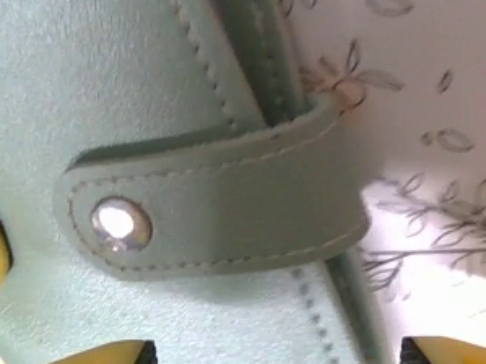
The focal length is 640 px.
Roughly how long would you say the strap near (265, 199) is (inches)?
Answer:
It's about 1.8 inches long.
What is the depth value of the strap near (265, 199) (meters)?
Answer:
The depth is 0.089 meters.
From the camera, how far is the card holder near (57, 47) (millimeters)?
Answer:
I'd estimate 89 millimeters.
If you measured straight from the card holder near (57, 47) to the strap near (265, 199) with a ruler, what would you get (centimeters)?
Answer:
Approximately 3.6 centimeters.
